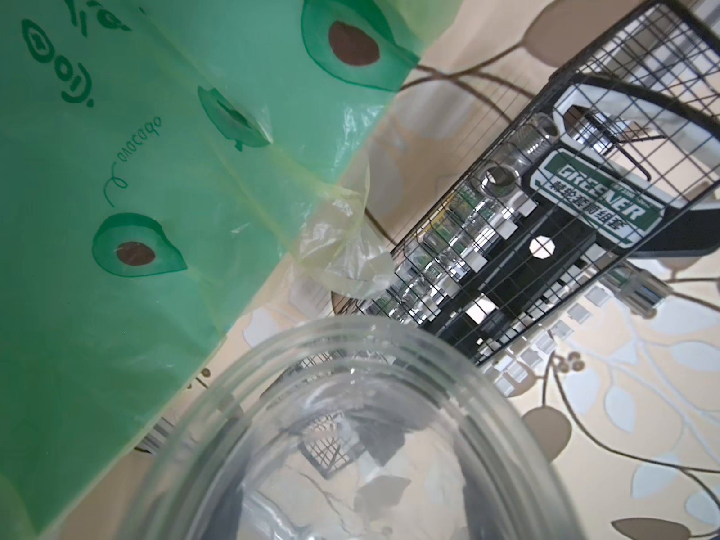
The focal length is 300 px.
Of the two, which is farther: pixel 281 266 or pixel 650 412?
pixel 650 412

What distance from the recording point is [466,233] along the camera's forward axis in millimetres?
230

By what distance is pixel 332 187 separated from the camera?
145 mm

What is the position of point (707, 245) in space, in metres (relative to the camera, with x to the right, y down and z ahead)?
(0.193, -0.013, 0.175)

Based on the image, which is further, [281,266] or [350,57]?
[281,266]

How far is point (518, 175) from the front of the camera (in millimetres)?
202

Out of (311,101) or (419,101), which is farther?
(419,101)

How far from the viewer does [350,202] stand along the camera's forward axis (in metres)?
0.146

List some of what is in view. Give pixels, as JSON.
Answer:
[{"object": "translucent yellow-green bag", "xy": [50, 210]}]

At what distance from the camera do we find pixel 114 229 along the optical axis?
14.6 cm

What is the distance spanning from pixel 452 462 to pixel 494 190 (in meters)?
0.172

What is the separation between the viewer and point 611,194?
7.73 inches

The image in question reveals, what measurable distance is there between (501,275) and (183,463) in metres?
0.213

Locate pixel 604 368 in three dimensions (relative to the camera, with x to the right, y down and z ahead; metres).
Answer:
(0.310, 0.117, 0.400)

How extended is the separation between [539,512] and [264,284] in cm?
14.4

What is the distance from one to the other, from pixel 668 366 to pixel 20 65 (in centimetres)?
62.6

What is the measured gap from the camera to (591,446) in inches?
17.27

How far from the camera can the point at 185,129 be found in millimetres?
141
